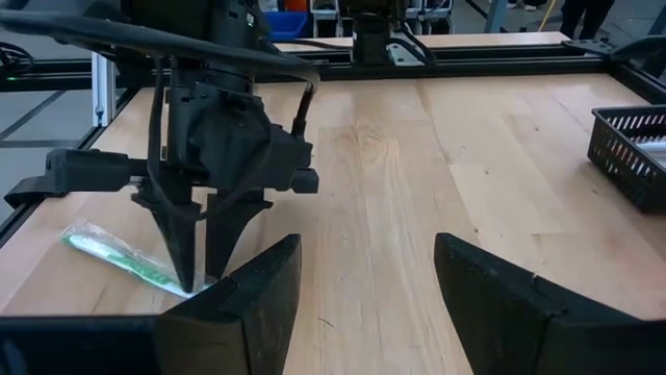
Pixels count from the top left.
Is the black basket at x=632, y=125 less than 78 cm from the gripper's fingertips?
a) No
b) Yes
b) Yes
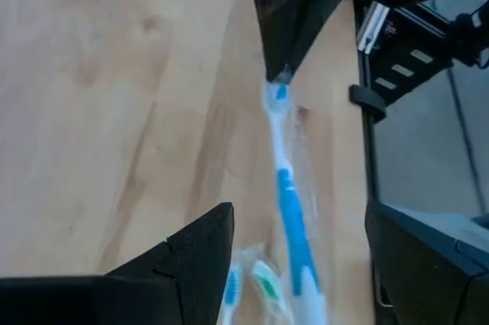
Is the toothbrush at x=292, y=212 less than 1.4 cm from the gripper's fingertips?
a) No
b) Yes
a) No
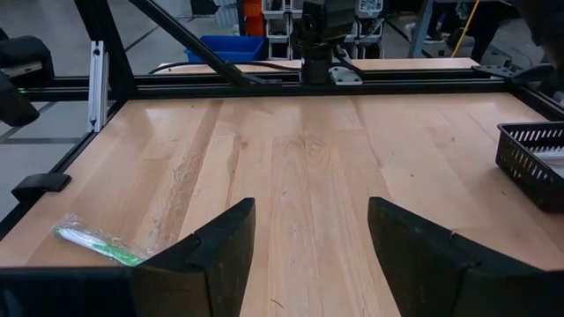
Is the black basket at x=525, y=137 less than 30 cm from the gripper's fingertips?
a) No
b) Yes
a) No
